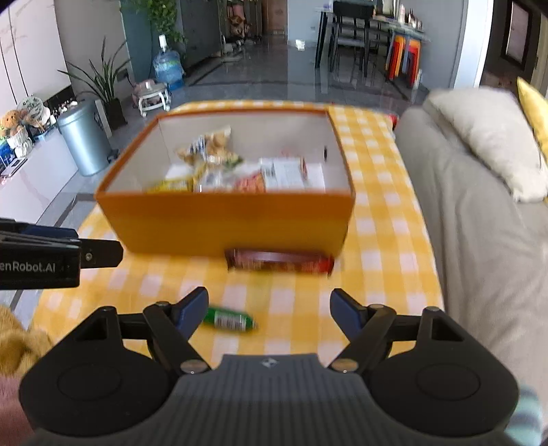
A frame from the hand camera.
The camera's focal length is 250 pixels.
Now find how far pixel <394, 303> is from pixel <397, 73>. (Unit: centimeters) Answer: Approx. 269.0 cm.
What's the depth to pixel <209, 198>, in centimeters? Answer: Approx. 24.3 cm.
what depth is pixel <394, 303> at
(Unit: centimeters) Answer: Approx. 27.4 cm.
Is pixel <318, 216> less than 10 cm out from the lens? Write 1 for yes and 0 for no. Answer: 0
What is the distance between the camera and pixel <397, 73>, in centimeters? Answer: Approx. 202.3 cm.
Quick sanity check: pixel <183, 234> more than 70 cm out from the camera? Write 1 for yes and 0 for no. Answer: 0
